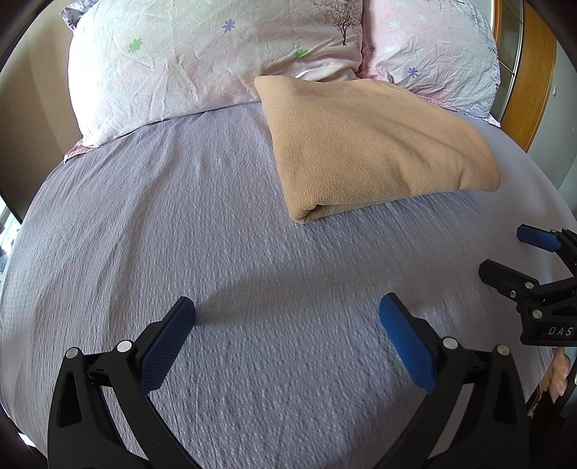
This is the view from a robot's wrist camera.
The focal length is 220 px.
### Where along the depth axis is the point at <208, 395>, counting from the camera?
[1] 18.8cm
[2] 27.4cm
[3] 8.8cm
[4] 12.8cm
3

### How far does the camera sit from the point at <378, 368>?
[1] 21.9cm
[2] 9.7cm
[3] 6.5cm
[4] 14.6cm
2

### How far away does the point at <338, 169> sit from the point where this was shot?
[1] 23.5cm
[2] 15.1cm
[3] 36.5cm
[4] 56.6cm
2

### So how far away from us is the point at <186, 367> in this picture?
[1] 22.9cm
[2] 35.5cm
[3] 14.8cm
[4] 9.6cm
4

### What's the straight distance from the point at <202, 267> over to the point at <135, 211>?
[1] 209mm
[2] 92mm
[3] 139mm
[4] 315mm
2

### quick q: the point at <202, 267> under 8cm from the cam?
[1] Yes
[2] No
2

